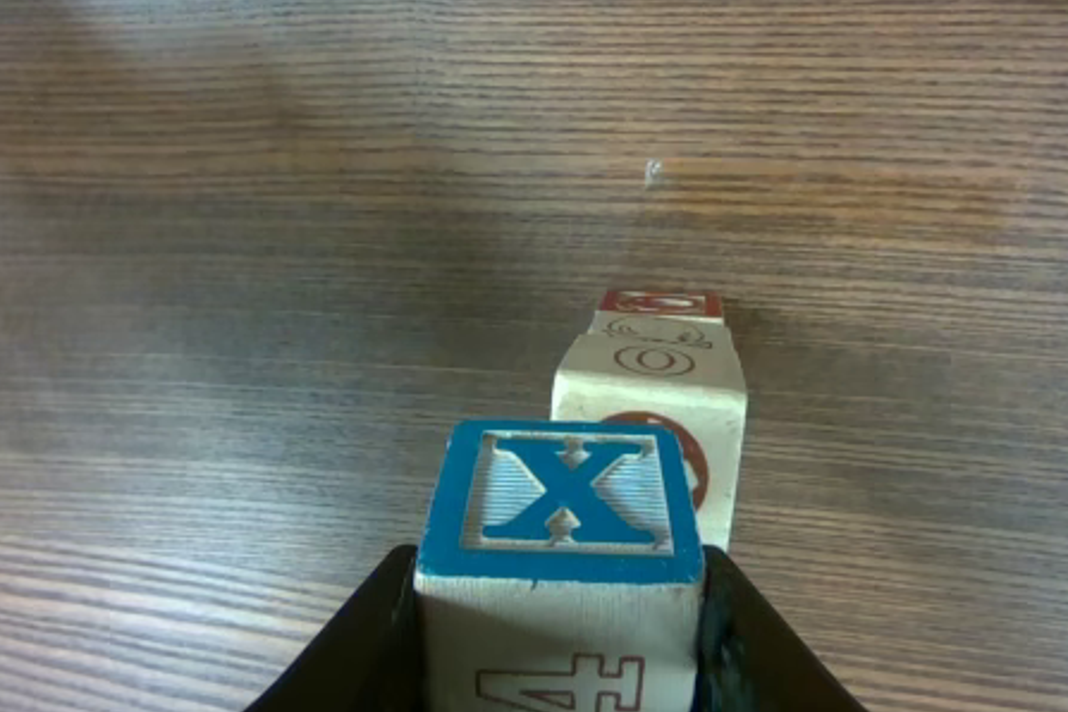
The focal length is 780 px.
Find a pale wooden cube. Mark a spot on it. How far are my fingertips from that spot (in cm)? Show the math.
Where the fingertips would meet: pixel (559, 584), depth ≈ 9.5 cm
Pale wooden cube: pixel (560, 548), depth ≈ 8.1 cm
Ahead = object depth - fingertip depth = 8.1 - 9.5 = -1.4 cm
Right of the fingertips ≈ 0.0 cm
Down from the fingertips ≈ -0.9 cm
Straight-line distance = sqrt(ahead^2 + right^2 + down^2) = sqrt((-1.4)^2 + 0.0^2 + (-0.9)^2) = 1.7 cm
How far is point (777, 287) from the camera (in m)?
0.203
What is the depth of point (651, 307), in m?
0.187
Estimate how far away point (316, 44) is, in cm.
21.2
